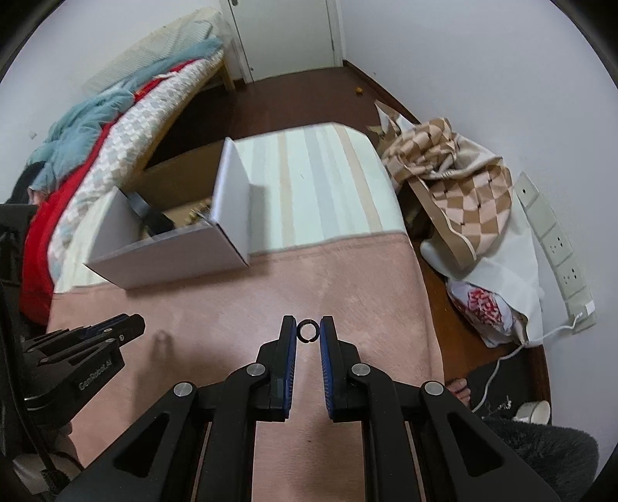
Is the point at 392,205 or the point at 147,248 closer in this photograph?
the point at 147,248

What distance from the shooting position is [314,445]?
139 mm

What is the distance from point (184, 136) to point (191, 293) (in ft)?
5.126

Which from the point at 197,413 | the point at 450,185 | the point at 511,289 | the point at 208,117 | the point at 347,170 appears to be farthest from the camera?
the point at 208,117

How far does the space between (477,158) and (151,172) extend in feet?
2.243

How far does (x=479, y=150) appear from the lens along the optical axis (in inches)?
19.19

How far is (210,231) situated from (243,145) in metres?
0.226

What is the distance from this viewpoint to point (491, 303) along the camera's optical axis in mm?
391

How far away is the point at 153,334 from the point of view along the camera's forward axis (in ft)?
0.651

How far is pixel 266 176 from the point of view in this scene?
0.279 metres

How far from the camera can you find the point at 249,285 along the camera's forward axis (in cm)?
21.1

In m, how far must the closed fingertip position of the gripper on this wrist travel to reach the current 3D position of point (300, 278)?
0.082

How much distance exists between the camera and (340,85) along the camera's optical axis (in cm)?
138.1

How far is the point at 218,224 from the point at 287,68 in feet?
7.460

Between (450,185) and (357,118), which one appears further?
(357,118)

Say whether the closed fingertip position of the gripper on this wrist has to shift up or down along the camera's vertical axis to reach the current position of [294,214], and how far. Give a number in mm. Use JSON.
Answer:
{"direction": "up", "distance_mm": 86}

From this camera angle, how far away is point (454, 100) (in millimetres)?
592

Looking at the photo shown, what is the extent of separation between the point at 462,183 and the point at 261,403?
671 mm

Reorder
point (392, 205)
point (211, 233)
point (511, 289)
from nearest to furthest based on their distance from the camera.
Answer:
point (211, 233)
point (392, 205)
point (511, 289)

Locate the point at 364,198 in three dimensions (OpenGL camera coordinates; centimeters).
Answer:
(6.0, 6.7, -23.8)

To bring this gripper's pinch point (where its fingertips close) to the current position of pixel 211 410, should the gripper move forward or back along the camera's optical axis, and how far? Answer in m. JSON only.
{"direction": "back", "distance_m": 0.070}

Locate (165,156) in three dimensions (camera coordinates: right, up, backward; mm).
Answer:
(-884, 662, -1188)

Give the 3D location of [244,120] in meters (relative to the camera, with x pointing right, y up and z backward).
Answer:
(-0.392, 0.878, -1.249)

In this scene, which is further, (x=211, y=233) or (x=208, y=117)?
(x=208, y=117)

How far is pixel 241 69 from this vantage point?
5.096 ft

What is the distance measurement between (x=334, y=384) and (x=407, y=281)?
0.147 m

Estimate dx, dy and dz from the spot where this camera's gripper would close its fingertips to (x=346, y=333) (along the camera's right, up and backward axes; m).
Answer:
(0.029, -0.019, -0.050)
